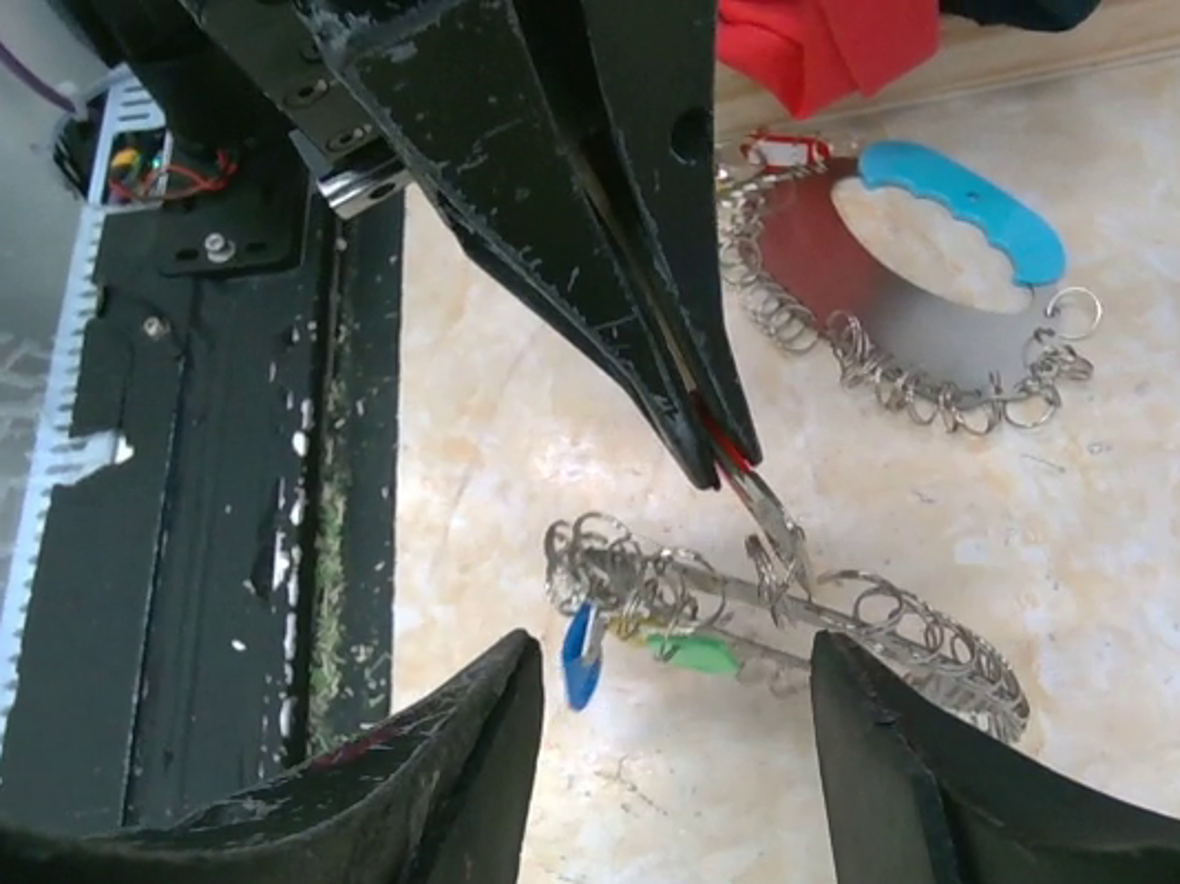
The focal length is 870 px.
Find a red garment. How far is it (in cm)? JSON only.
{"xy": [816, 49], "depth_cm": 37.7}
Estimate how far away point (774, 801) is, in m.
0.330
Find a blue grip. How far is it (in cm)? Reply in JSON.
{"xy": [913, 166], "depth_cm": 43.2}
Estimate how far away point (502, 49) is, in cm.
10.2
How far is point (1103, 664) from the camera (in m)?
0.343
